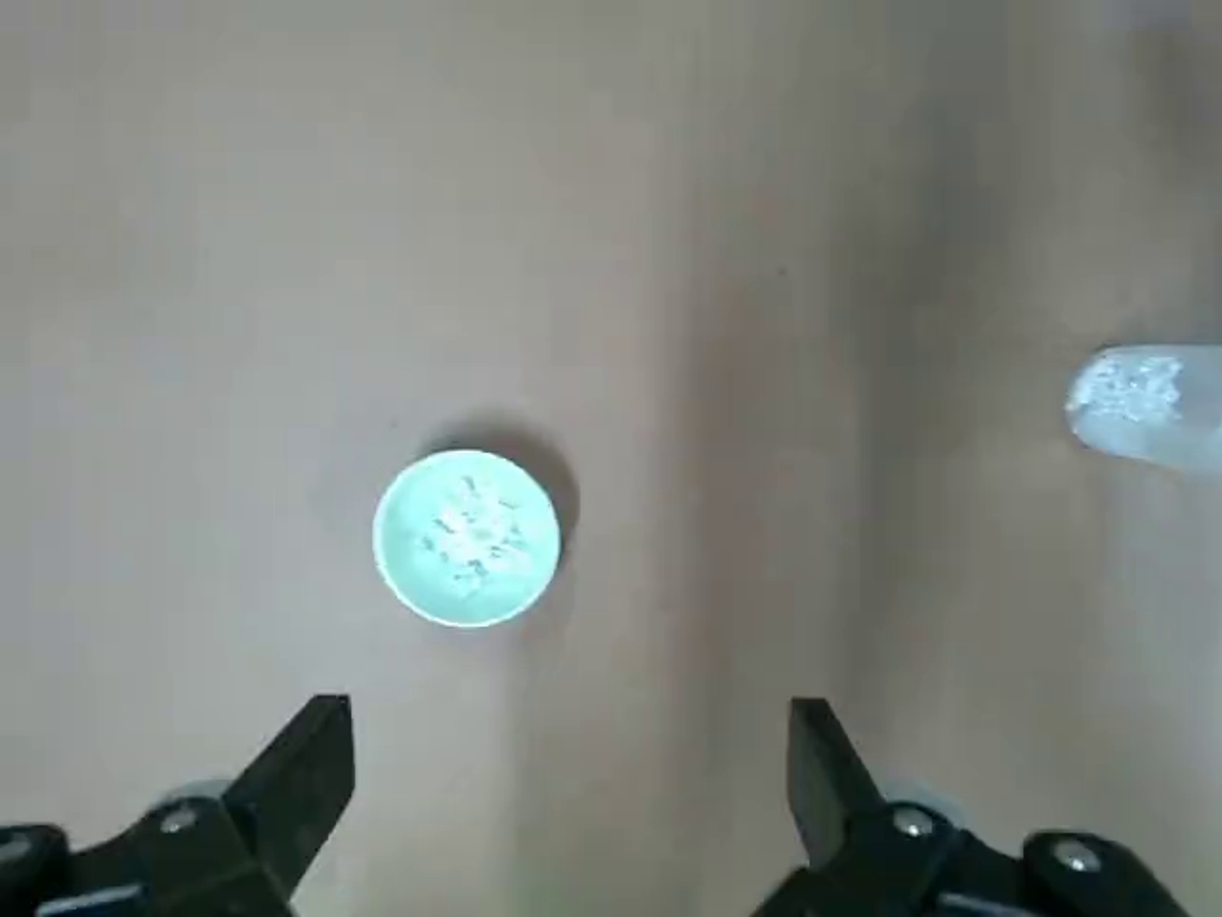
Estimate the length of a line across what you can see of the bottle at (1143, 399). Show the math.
Actual size ≈ 8.8 cm
Edges: (1143, 346), (1143, 459)
Apparent size = 459 - 346 = 113 px
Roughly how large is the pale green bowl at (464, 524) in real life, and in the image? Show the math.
Actual size ≈ 13.9 cm
Edges: (373, 539), (560, 539)
Apparent size = 560 - 373 = 187 px
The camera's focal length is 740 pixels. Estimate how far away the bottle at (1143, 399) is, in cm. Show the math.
Depth = focal length * actual size / apparent size = 740 * 8.8 / 113 = 57.6 cm
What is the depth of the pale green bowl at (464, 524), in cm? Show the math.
Depth = focal length * actual size / apparent size = 740 * 13.9 / 187 = 55.0 cm
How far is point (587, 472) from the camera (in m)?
0.60
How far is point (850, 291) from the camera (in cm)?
59.3
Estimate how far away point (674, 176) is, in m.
0.57
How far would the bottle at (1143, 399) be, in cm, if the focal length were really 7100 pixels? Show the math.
Depth = focal length * actual size / apparent size = 7100 * 8.8 / 113 = 552.9 cm
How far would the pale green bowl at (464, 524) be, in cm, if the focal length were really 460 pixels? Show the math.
Depth = focal length * actual size / apparent size = 460 * 13.9 / 187 = 34.2 cm
